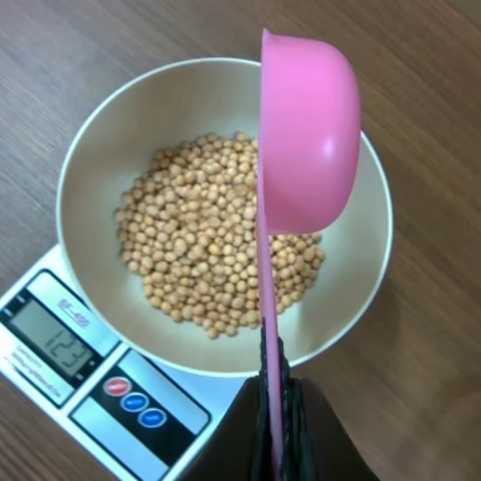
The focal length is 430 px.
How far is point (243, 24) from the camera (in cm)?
36.9
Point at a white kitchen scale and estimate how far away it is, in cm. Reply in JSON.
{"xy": [142, 409], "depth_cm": 26.1}
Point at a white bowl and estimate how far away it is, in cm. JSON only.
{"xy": [193, 99], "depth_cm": 25.5}
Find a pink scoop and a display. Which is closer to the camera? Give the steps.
Pink scoop: at (310, 98), depth ≈ 11.4 cm
Display: at (64, 349), depth ≈ 26.2 cm
Depths: 11.4 < 26.2
Closer to the camera: pink scoop
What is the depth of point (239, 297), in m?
0.263
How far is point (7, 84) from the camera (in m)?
0.316
